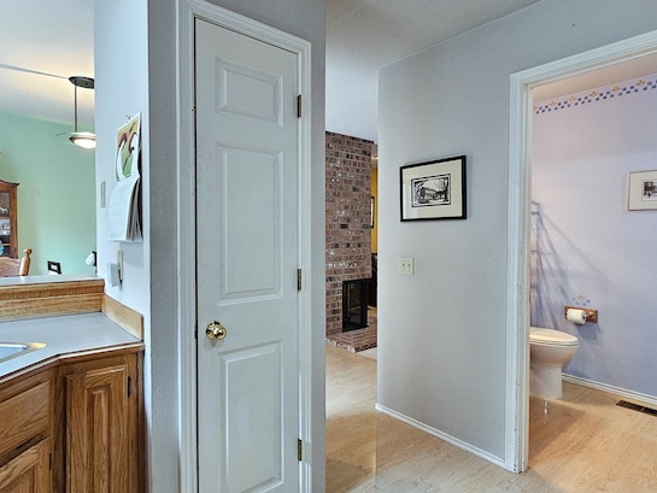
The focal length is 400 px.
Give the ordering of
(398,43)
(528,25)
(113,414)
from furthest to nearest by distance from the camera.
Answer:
(398,43) → (528,25) → (113,414)

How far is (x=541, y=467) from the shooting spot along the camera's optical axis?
211cm

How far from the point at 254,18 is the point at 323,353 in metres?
1.39

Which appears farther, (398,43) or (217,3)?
(398,43)

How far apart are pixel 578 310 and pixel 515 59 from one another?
2.10m

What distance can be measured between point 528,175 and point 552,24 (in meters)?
0.71

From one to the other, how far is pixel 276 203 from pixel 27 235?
4122 millimetres

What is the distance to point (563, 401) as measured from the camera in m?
2.91

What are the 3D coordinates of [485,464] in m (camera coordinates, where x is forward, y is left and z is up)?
(2.15, -0.82, -1.14)

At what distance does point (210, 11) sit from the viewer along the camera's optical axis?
1.39 m

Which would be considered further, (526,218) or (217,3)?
(526,218)

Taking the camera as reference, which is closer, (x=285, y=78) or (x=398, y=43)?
(x=285, y=78)

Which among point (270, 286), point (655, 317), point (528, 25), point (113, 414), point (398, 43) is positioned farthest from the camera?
point (655, 317)

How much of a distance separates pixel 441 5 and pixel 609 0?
70cm

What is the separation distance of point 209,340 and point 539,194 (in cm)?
309

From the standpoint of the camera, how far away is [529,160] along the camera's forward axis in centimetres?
205

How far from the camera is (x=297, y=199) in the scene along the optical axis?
1663 mm

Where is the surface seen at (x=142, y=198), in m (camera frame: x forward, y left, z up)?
(1.34, 0.62, 0.16)

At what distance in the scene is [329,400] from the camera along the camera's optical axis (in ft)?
9.77

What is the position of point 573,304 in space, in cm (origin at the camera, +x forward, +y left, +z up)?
(328, -196, -46)

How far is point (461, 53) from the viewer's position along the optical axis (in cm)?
229

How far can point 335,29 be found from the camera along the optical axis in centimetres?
219

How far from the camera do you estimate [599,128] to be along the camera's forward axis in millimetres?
3096
